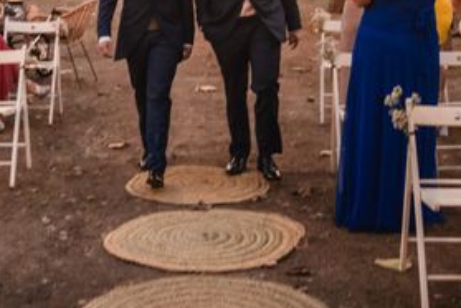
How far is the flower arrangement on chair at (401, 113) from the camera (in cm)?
521.9
